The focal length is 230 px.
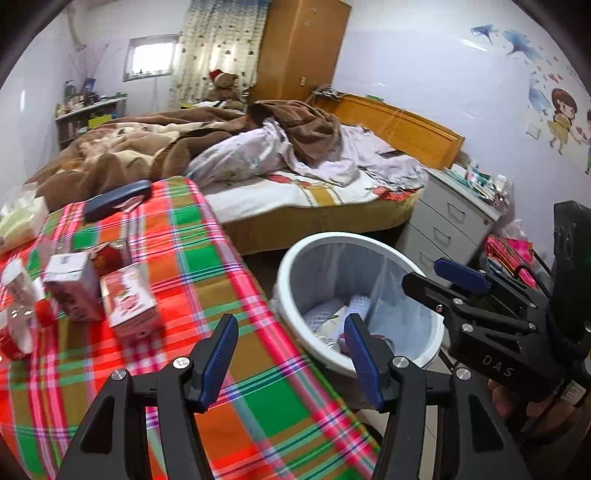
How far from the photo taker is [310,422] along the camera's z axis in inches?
6.08

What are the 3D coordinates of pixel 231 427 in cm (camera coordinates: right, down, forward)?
(-4.9, 13.5, 14.0)

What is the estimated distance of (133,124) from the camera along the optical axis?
938 mm

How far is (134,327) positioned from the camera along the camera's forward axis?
15.7 cm

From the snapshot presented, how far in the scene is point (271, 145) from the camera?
747 mm

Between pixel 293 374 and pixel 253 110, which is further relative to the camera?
pixel 253 110

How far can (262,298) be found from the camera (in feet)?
0.810

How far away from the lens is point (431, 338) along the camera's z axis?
235 millimetres

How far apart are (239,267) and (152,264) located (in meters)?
0.112

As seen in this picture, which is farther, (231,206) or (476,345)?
(231,206)

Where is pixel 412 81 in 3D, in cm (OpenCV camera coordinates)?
(85.2, -126.7, 106.8)

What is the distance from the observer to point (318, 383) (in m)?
0.185

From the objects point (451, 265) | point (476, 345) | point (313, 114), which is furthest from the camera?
point (313, 114)

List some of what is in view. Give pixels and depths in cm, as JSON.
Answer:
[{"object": "bin", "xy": [421, 325], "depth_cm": 28.6}, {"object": "plaid table", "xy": [207, 265], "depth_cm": 26.3}]

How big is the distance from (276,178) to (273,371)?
2.314ft

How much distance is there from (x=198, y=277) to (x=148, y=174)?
16.11 inches

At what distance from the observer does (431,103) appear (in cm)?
102.9

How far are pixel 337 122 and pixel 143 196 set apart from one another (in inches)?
39.89
